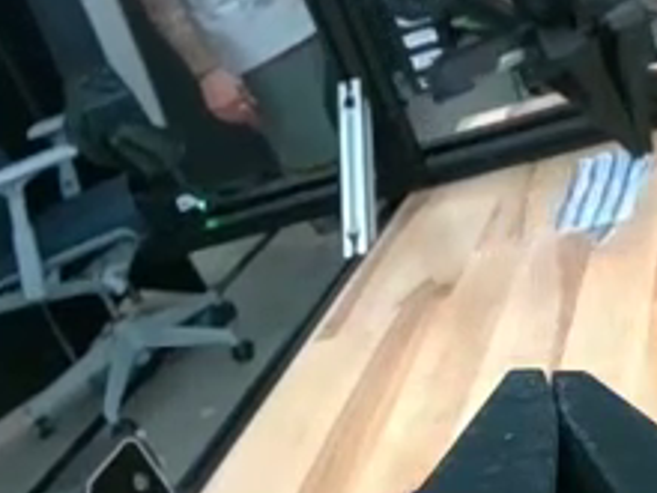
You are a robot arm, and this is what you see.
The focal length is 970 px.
Of pixel [135, 369] and pixel [144, 207], which sits deeper in the scene?

Ranking pixel [135, 369] and pixel [144, 207] by depth, the farther comes out as pixel [135, 369].

Of pixel [129, 327] and pixel [503, 354], which sits deeper in the scene?

Seen from the camera, of pixel [129, 327] and pixel [503, 354] the further one is pixel [129, 327].

Estimate how far from the lens pixel [216, 213] is. In m, please.

Pixel [216, 213] sits 0.94 m from the camera.

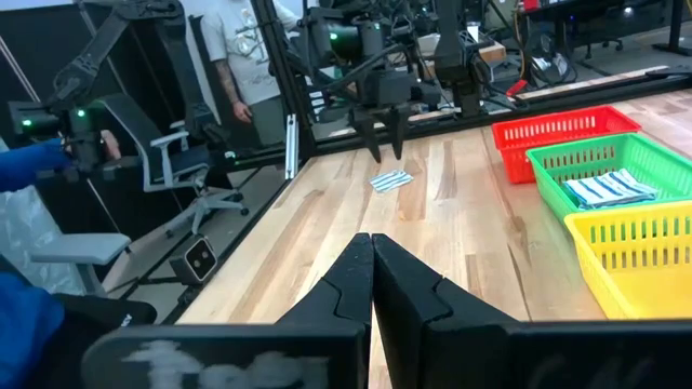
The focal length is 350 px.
Of pixel [571, 42] and pixel [561, 99], which sits deeper in the scene?

Ranking pixel [571, 42] and pixel [561, 99] by depth, the farther comes out as pixel [571, 42].

Of pixel [493, 218] and pixel [152, 253], which sits deeper in the scene?

Seen from the camera, of pixel [493, 218] and pixel [152, 253] the further one is pixel [152, 253].

Estimate how far from the lens pixel [608, 299] is. In m, please.

Pixel [608, 299] sits 0.24 m from the camera.

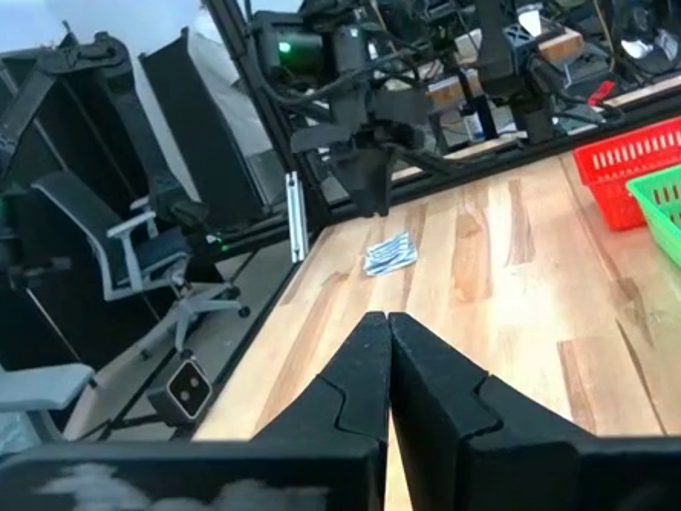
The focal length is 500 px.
Of pixel [645, 383] and pixel [368, 159], which sits deeper in the scene?

Ranking pixel [645, 383] and pixel [368, 159] by depth, the farther comes out as pixel [368, 159].

Of pixel [661, 219] and pixel [420, 378], which sits deeper in the scene?

Seen from the camera, of pixel [661, 219] and pixel [420, 378] the further one is pixel [661, 219].

Estimate how far from the lens pixel [305, 279] is. In m, please.

Pixel [305, 279] sits 0.67 m from the camera.

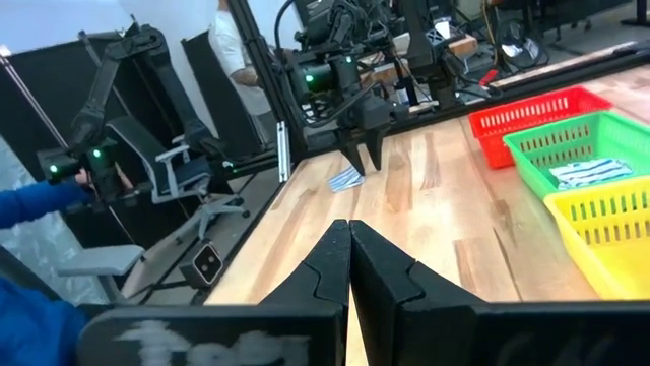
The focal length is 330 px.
Of pixel [410, 277] and pixel [236, 258], which sits deeper in the scene?

Ranking pixel [410, 277] and pixel [236, 258] by depth, the farther comes out as pixel [236, 258].

Of pixel [307, 65] and pixel [614, 184], which sits deeper in the scene?

Seen from the camera, of pixel [307, 65] and pixel [614, 184] the further one is pixel [307, 65].

Estimate how far from the lens pixel [325, 18] is. In m, please.

Pixel [325, 18] sits 0.51 m from the camera.

